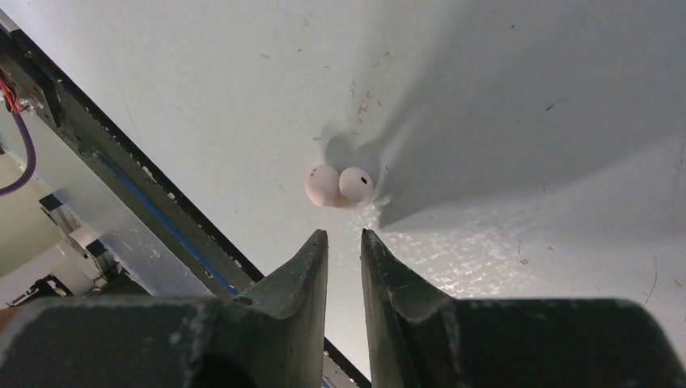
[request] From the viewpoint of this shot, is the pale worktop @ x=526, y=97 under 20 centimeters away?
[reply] Yes.
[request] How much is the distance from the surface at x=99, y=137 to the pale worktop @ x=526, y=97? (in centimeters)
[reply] 33.0
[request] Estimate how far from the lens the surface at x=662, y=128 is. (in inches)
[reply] 2.9
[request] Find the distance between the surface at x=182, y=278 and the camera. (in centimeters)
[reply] 42.5
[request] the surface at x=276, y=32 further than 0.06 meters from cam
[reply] Yes.
